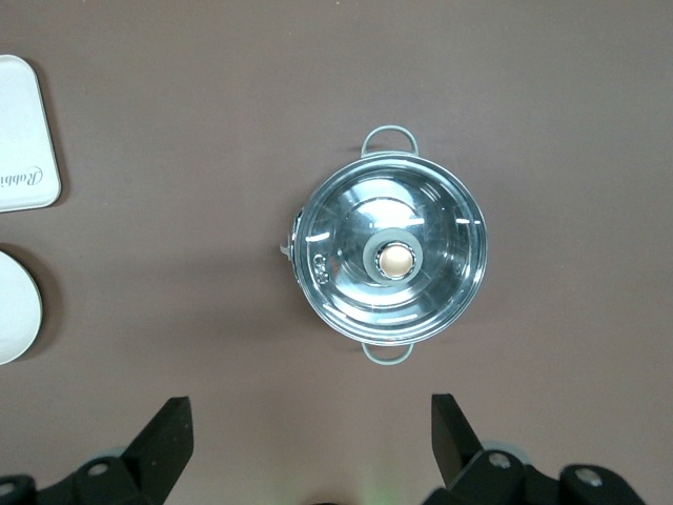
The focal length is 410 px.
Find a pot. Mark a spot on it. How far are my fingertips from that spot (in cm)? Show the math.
Where the fingertips would meet: at (312, 402), depth: about 16.4 cm
Pot: at (384, 249), depth: about 46.6 cm
Forward = object depth - fingertip depth = 46.6 - 16.4 = 30.2 cm
Right of the fingertips: about 6.2 cm
Down from the fingertips: about -6.5 cm
Straight-line distance = sqrt(forward^2 + right^2 + down^2) = sqrt(30.2^2 + 6.2^2 + (-6.5)^2) = 31.5 cm
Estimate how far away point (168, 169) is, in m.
0.617
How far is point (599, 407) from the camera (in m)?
0.676
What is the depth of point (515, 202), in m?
0.623
